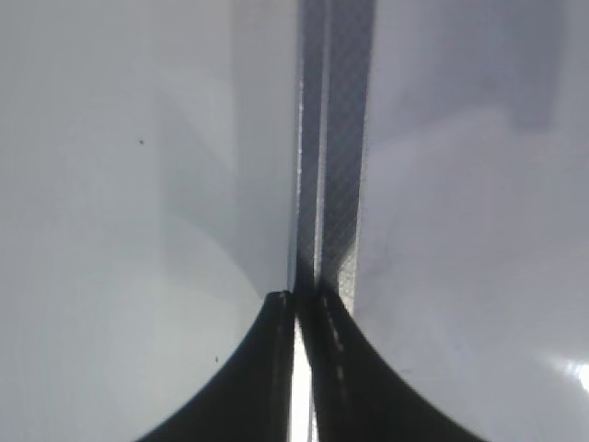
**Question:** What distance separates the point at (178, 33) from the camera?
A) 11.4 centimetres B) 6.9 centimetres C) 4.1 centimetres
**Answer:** A)

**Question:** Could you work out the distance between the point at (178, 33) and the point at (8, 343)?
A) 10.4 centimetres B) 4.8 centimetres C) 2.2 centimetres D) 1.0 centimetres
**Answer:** A)

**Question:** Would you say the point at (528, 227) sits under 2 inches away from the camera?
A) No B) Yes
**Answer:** A)

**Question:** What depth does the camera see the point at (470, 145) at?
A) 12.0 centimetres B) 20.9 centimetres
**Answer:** A)

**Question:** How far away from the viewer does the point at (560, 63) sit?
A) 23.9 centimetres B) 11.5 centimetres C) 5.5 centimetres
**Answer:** B)

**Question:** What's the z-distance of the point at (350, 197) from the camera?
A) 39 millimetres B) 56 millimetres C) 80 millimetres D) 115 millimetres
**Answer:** D)

